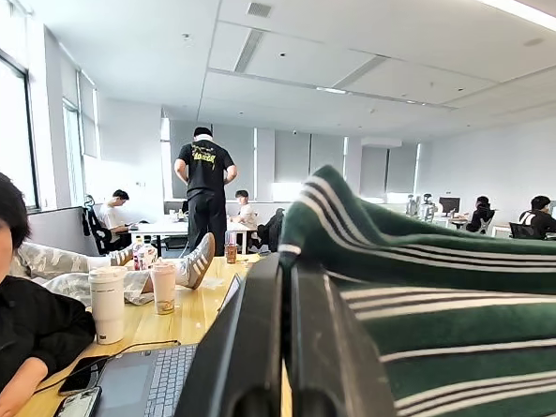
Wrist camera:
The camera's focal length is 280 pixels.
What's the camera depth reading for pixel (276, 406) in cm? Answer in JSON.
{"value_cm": 5.1}
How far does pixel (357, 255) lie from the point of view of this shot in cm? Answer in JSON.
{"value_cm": 10.3}
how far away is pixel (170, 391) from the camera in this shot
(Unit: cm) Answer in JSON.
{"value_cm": 54.0}
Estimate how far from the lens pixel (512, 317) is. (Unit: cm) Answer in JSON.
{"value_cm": 11.1}
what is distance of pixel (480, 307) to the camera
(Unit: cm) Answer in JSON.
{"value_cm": 11.0}
